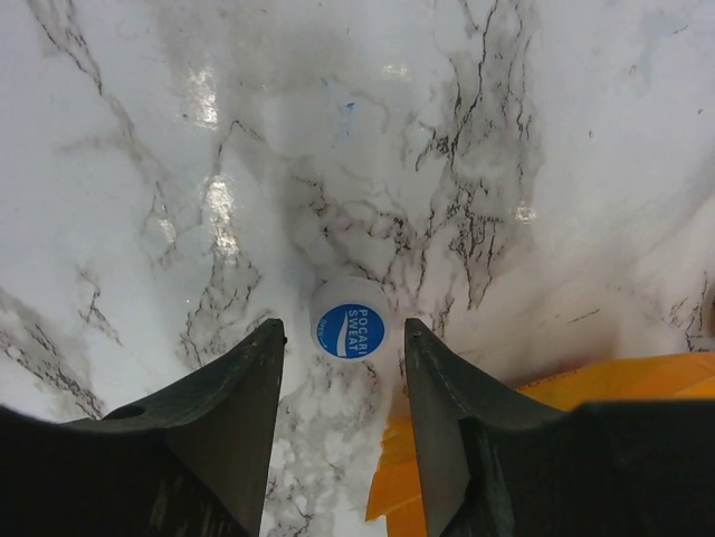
<question>In 3D, how far are the fingertips from the white cap?</question>
<answer>0.009 m</answer>
<question>How far ahead of the fingertips, along the gripper's axis, is the marble?
A. 0.029 m
B. 0.042 m</question>
<answer>B. 0.042 m</answer>
<question>State the lateral offset of the marble with respect to the gripper tips.
A. right: 0.053 m
B. left: 0.053 m</question>
<answer>A. right: 0.053 m</answer>
